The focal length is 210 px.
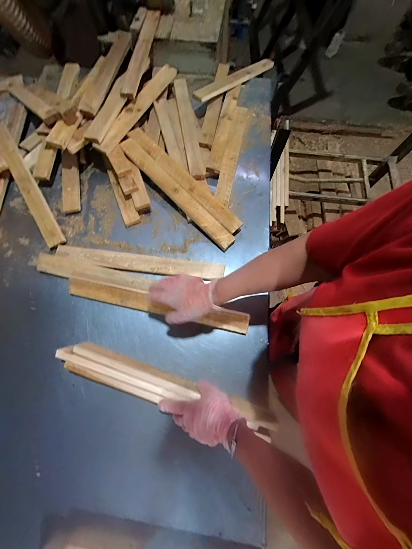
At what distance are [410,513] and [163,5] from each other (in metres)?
1.580

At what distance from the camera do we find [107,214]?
27.88 inches

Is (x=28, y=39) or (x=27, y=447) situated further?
(x=28, y=39)

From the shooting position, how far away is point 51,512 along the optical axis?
1.506ft

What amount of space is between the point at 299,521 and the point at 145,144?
37.77 inches

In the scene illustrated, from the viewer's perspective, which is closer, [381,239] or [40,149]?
[381,239]

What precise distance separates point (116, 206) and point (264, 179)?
52.5cm

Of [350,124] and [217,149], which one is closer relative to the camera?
[217,149]

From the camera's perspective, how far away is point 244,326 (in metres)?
0.563

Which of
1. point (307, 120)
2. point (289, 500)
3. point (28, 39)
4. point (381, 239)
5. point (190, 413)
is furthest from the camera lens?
point (307, 120)

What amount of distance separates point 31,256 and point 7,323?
0.663 ft

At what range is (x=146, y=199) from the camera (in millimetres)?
692

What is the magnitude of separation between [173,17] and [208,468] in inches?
64.40

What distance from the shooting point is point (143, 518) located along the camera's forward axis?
451 millimetres

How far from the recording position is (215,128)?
80.7 cm

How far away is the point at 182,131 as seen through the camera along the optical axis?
80.3 centimetres

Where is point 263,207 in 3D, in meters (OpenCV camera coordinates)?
(0.195, -0.226, 0.725)

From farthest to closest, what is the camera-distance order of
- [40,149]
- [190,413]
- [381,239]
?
[40,149] → [190,413] → [381,239]

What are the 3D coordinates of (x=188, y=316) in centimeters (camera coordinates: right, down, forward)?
(-3.8, 9.0, 45.9)

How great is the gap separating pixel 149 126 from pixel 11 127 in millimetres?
502

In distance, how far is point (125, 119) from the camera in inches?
30.17

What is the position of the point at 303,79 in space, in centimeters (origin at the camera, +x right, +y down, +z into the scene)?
(90.4, -181.6, 199.0)

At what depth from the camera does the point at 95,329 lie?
58.2 cm
